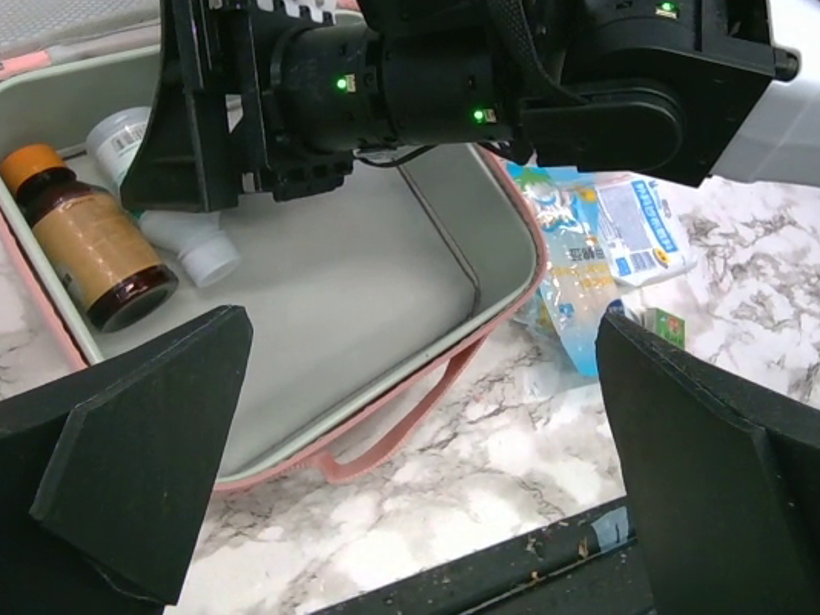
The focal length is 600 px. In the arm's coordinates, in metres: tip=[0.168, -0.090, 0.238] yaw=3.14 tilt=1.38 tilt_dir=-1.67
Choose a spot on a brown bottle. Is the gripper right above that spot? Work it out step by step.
Brown bottle: pixel (105, 261)
Where the gripper would land: (251, 460)
Gap right in the picture ≈ -0.090 m
Gap up in the picture ≈ 0.080 m
Picture right, in the arm's axes = (cos(yaw), sin(yaw)) = (cos(3.14), sin(3.14)) = (-1.000, 0.002)
Picture up, in the arm's axes = (-sin(yaw), cos(yaw)) = (-0.002, -1.000)
Move = gap right * picture right + gap up * picture up = -0.090 * (-1.000, 0.002) + 0.080 * (-0.002, -1.000) = (0.090, -0.080) m
New position = tip + move = (0.168, -0.090) + (0.090, -0.080) = (0.258, -0.170) m
Length of the move = sqrt(0.090^2 + (-0.080)^2) = 0.120 m
Lined up (within 0.02 m)? 0.120 >= 0.02, so no
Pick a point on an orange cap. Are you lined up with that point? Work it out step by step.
Orange cap: pixel (33, 158)
Where the gripper would land: (251, 460)
Gap right in the picture ≈ -0.135 m
Gap up in the picture ≈ 0.132 m
Picture right, in the arm's axes = (cos(yaw), sin(yaw)) = (cos(3.14), sin(3.14)) = (-1.000, 0.002)
Picture up, in the arm's axes = (-sin(yaw), cos(yaw)) = (-0.002, -1.000)
Move = gap right * picture right + gap up * picture up = -0.135 * (-1.000, 0.002) + 0.132 * (-0.002, -1.000) = (0.135, -0.132) m
New position = tip + move = (0.168, -0.090) + (0.135, -0.132) = (0.303, -0.222) m
Length of the move = sqrt(0.135^2 + (-0.132)^2) = 0.189 m
Lined up (within 0.02 m)? 0.189 >= 0.02, so no
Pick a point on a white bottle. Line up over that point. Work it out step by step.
White bottle: pixel (203, 247)
Where the gripper would land: (251, 460)
Gap right in the picture ≈ -0.047 m
Gap up in the picture ≈ 0.103 m
Picture right, in the arm's axes = (cos(yaw), sin(yaw)) = (cos(3.14), sin(3.14)) = (-1.000, 0.002)
Picture up, in the arm's axes = (-sin(yaw), cos(yaw)) = (-0.002, -1.000)
Move = gap right * picture right + gap up * picture up = -0.047 * (-1.000, 0.002) + 0.103 * (-0.002, -1.000) = (0.047, -0.103) m
New position = tip + move = (0.168, -0.090) + (0.047, -0.103) = (0.215, -0.193) m
Length of the move = sqrt(0.047^2 + (-0.103)^2) = 0.113 m
Lined up before moving (within 0.02 m)? 0.113 >= 0.02, so no
